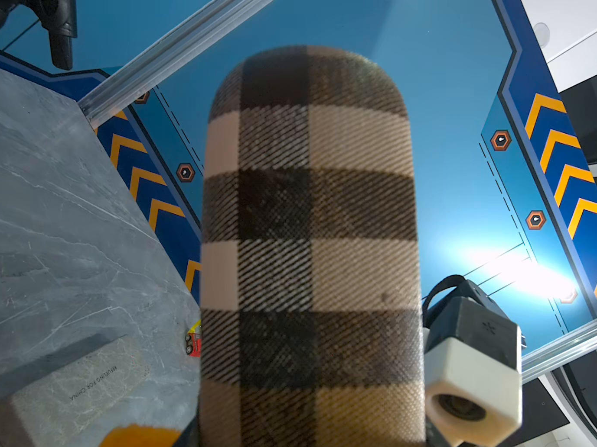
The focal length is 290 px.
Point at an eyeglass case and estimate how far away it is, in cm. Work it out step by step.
Pixel: (311, 270)
Opposite edges: (201, 283), (419, 281)
Size in the image = √((419 - 201)² + (283 - 281)²) = 218 px
True size ≈ 5.6 cm
Depth = focal length × true size / size in the image = 290 × 5.6 / 218 = 7.4 cm
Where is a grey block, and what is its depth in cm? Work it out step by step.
Pixel: (68, 395)
Opposite edges: (55, 371), (85, 427)
Size in the image = √((85 - 55)² + (427 - 371)²) = 64 px
True size ≈ 6.5 cm
Depth = focal length × true size / size in the image = 290 × 6.5 / 64 = 29.5 cm
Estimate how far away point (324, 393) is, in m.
0.07
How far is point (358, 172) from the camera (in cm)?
7.1
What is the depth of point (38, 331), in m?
0.34
